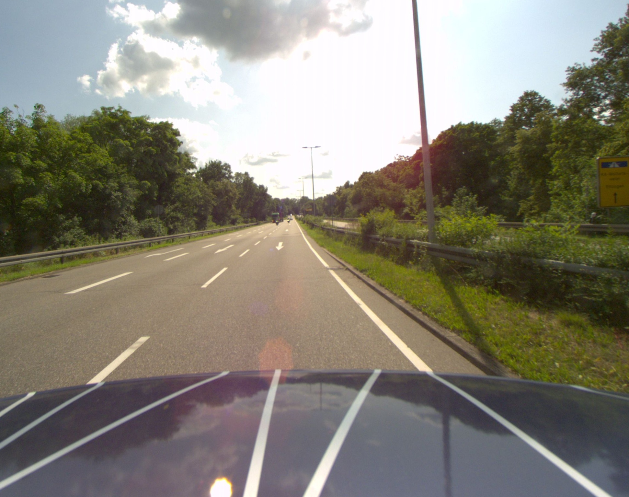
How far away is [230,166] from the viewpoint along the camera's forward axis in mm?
60790

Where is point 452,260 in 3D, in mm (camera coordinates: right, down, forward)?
(2723, 208, 6424)

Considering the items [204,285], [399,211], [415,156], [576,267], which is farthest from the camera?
[415,156]

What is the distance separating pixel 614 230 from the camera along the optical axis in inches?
560

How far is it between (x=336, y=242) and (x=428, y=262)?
411 inches

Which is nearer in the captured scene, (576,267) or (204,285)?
(576,267)

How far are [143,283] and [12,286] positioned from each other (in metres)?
4.66

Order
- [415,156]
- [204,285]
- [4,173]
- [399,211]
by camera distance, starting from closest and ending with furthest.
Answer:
[204,285]
[4,173]
[399,211]
[415,156]

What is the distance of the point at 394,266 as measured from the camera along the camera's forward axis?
346 inches

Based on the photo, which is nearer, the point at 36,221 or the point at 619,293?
the point at 619,293

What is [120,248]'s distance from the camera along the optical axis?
15250 mm

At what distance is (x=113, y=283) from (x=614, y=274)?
1050 centimetres

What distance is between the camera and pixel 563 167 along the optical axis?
26.1m

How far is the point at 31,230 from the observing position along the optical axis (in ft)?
56.7

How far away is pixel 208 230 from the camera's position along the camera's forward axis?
1447 inches

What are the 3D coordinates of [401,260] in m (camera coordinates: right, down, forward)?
(2.32, 0.29, 8.58)

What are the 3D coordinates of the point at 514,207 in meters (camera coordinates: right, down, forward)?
(26.18, -5.70, 42.71)

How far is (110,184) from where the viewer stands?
2026cm

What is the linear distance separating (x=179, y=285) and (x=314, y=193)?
29957mm

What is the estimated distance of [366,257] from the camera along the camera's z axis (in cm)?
1069

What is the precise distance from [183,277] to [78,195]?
15.3 meters

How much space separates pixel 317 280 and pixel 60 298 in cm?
660

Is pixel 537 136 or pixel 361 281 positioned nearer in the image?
pixel 361 281
